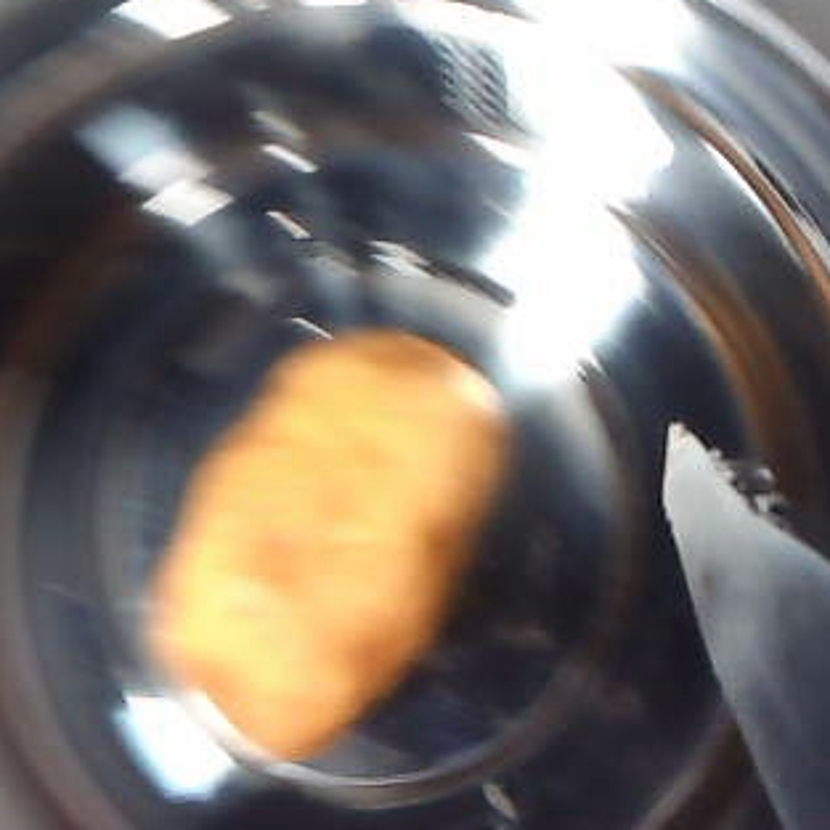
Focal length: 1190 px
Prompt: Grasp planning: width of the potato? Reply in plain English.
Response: 59 millimeters wide.

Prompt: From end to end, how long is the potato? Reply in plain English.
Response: Looks like 91 millimeters.

